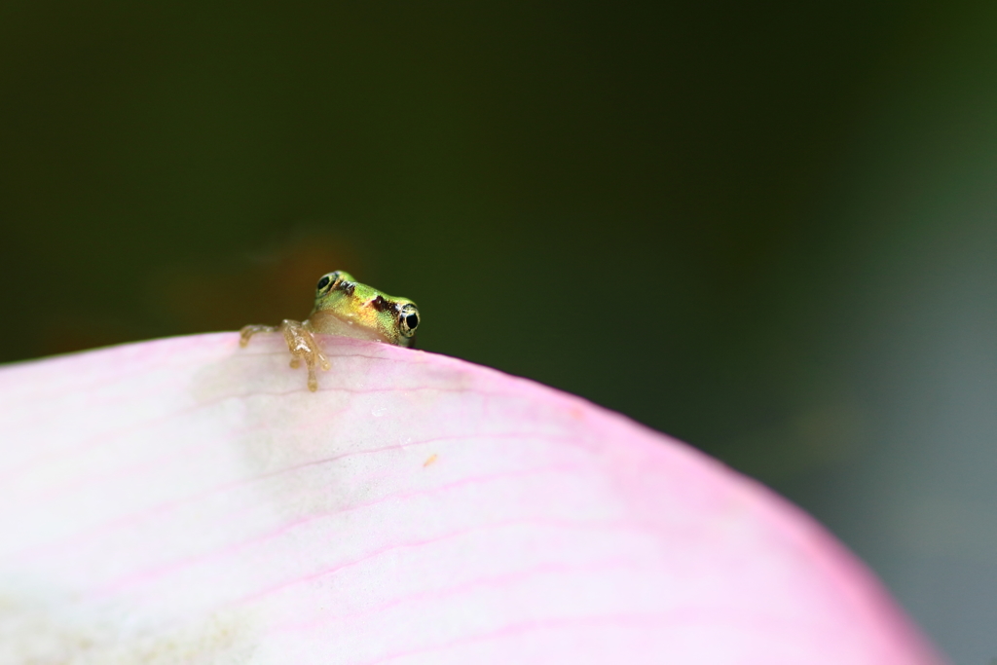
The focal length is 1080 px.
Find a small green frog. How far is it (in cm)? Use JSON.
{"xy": [343, 320], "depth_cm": 6.0}
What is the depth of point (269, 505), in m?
0.032
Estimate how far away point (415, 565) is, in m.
0.031
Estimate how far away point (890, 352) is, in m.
0.082
